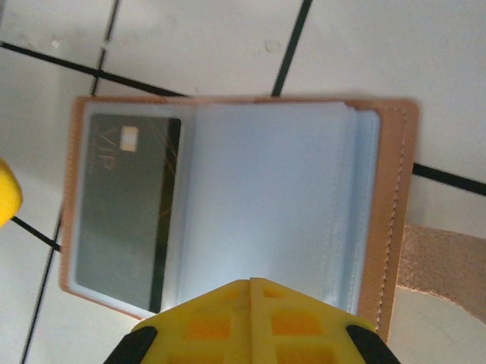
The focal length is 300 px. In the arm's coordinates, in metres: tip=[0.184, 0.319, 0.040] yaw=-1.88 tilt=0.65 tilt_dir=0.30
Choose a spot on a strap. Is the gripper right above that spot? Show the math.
Strap: at (448, 262)
Going straight down, the gripper lands at: (269, 281)
Gap right in the picture ≈ 0.058 m
Gap up in the picture ≈ 0.009 m
Picture right, in the arm's axes = (cos(yaw), sin(yaw)) = (cos(-1.88), sin(-1.88)) = (-0.304, -0.953)
Picture up, in the arm's axes = (-sin(yaw), cos(yaw)) = (0.953, -0.304)
Move = gap right * picture right + gap up * picture up = 0.058 * (-0.304, -0.953) + 0.009 * (0.953, -0.304) = (-0.009, -0.058) m
Goal = tip + move = (0.184, 0.319) + (-0.009, -0.058) = (0.175, 0.261) m
Length of the move = sqrt((-0.009)^2 + (-0.058)^2) = 0.059 m
Lined up (within 0.02 m)? 0.059 >= 0.02, so no
